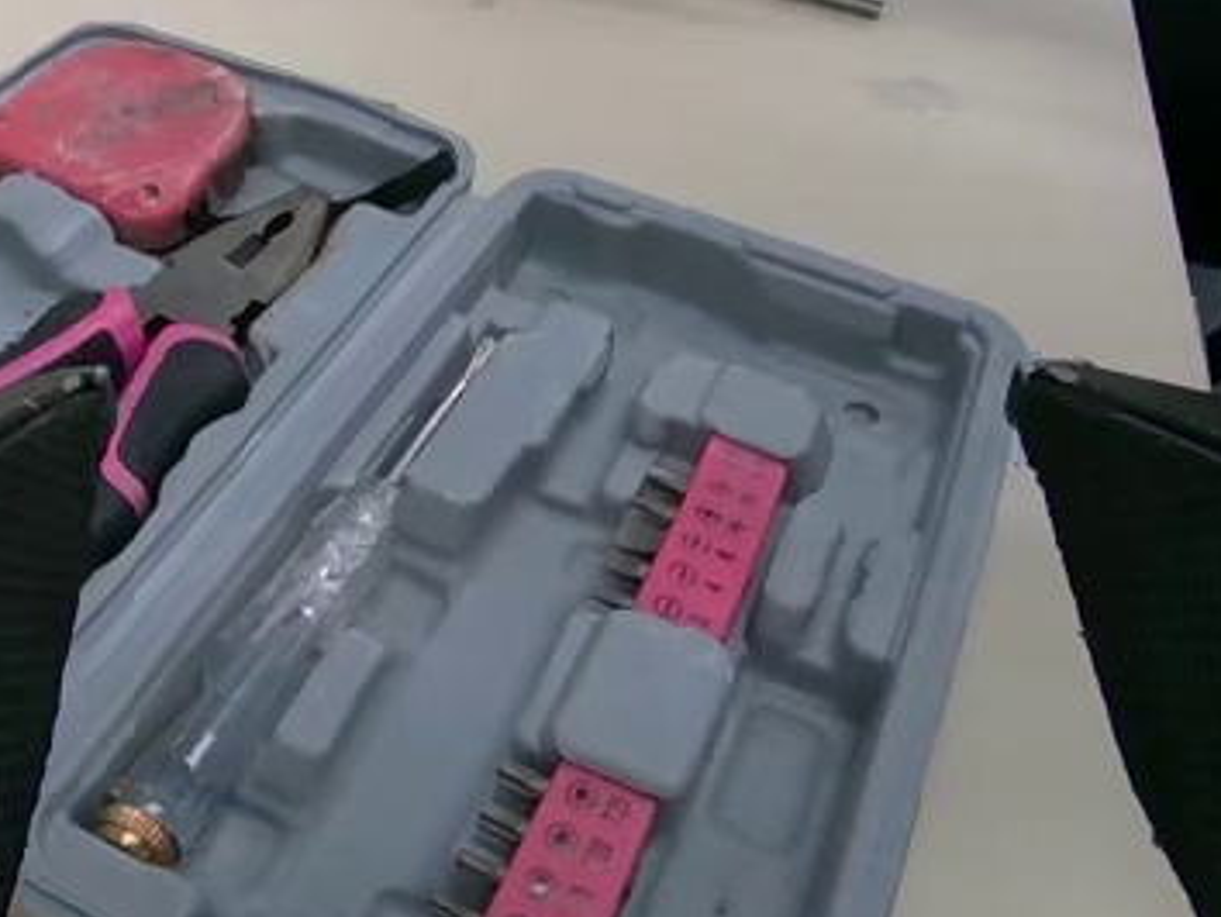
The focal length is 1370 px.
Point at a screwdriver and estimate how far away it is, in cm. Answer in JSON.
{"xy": [156, 815], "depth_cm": 19.7}
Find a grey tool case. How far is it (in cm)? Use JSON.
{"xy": [660, 329], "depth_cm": 29.9}
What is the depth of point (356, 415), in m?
0.255
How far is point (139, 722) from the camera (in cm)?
20.6
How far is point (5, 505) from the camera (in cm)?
8.0
